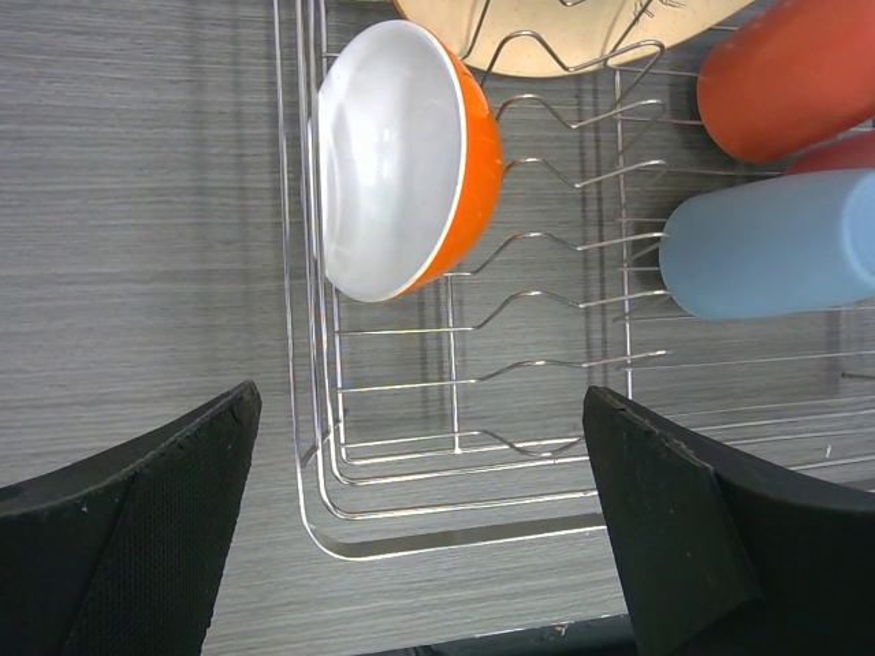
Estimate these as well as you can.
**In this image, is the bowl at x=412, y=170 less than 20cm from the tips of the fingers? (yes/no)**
yes

